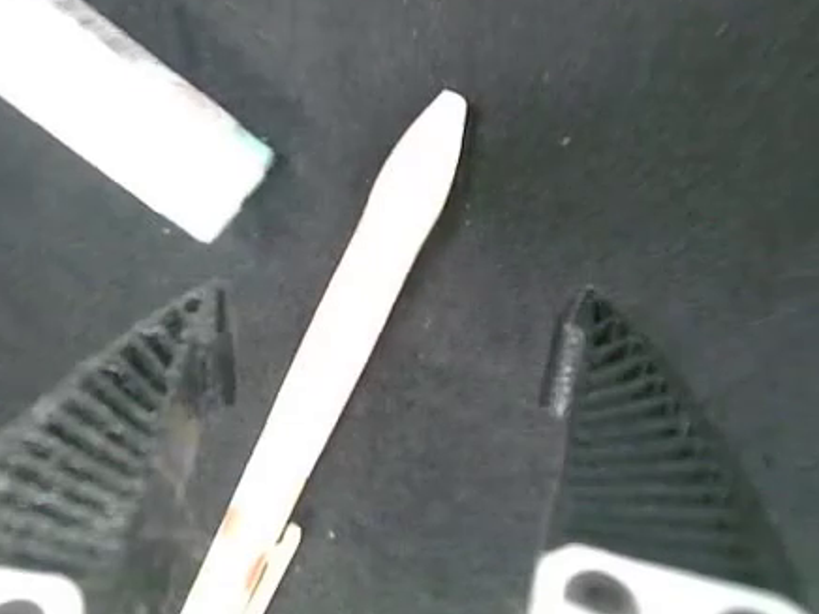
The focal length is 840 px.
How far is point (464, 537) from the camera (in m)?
0.167
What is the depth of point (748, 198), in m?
0.145
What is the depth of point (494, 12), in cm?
14.2
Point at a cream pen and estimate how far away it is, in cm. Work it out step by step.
Position in the image: (342, 297)
Opposite edges: (288, 368), (349, 395)
Apparent size = √((349 − 288)² + (395 − 368)²) = 67 px
Actual size ≈ 1.3 cm
Depth = focal length × actual size / apparent size = 840 × 1.3 / 67 = 16.3 cm
